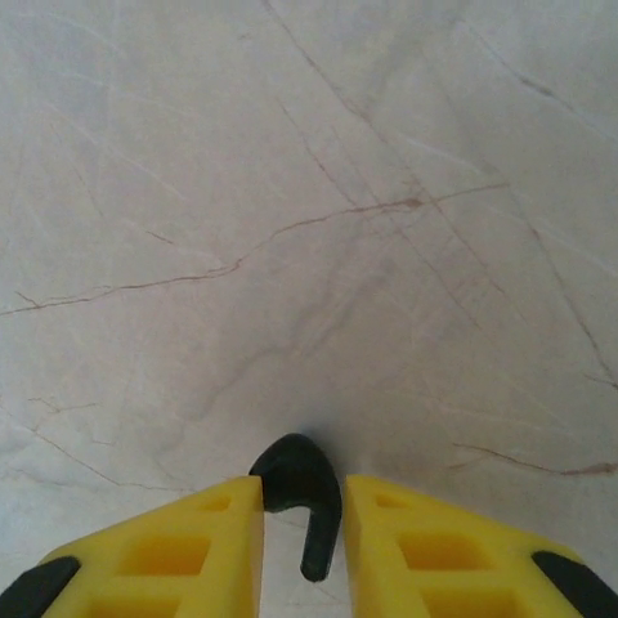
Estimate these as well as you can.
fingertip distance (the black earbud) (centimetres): 0.7
